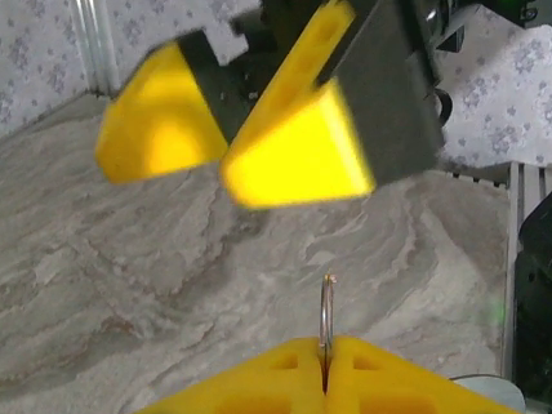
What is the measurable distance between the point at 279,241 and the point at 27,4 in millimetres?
548

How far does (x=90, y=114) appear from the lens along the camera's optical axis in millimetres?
844

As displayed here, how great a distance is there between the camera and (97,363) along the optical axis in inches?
18.54

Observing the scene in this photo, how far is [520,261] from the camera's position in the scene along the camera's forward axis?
1.709 ft

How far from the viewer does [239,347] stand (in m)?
0.483

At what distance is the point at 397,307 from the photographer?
1.698 feet

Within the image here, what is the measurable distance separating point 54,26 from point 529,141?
0.772 meters

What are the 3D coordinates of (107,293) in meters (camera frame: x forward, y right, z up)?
(0.535, -0.171, -0.087)

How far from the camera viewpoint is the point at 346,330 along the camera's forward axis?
49.6cm

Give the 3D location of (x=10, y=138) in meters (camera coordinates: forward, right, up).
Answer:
(0.788, -0.399, 0.104)

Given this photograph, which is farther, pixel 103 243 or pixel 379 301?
pixel 103 243

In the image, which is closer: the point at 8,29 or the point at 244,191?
the point at 244,191

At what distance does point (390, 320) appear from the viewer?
0.506 meters

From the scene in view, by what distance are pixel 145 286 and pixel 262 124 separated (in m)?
0.439

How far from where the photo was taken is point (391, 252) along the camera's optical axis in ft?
1.913

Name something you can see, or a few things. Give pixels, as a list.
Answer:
- keyring (325,317)

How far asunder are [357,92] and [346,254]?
45.8cm

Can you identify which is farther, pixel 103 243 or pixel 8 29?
pixel 8 29
